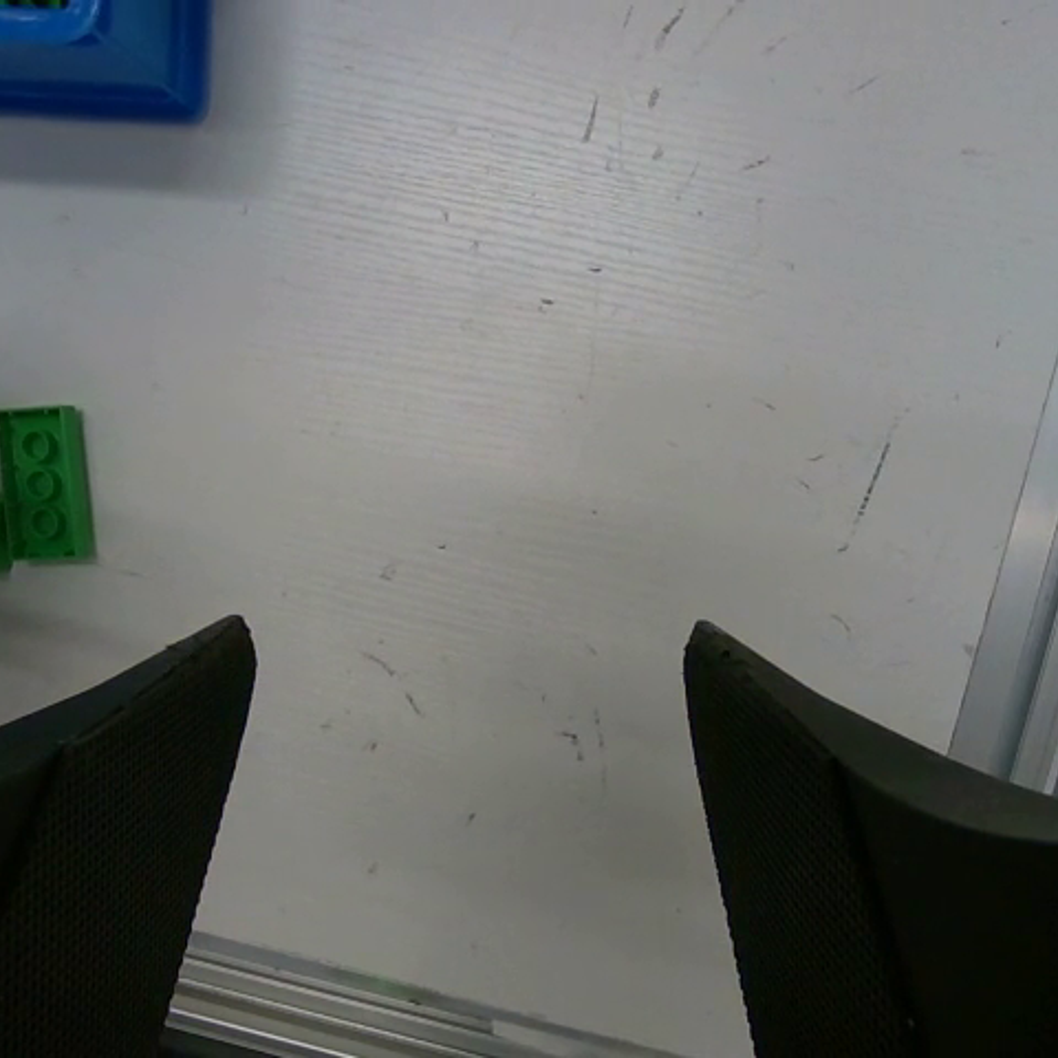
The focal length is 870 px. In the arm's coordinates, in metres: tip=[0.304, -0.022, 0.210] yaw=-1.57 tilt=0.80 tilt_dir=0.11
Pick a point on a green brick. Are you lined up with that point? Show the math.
Green brick: at (40, 439)
Going straight down, the gripper lands at: (544, 535)
Error right in the image ≈ -0.212 m
Error up in the image ≈ 0.038 m
Image right, in the arm's axes = (cos(yaw), sin(yaw)) = (cos(-1.57), sin(-1.57)) = (0.001, -1.000)
Image up, in the arm's axes = (-sin(yaw), cos(yaw)) = (1.000, 0.001)
Move = error right × image right + error up × image up = -0.212 × (0.001, -1.000) + 0.038 × (1.000, 0.001) = (0.038, 0.212) m
Target = tip + move = (0.304, -0.022) + (0.038, 0.212) = (0.342, 0.190) m
Distance to move = √(0.038² + 0.212²) = 0.215 m
Lined up (within 0.02 m)? 0.215 ≥ 0.02, so no
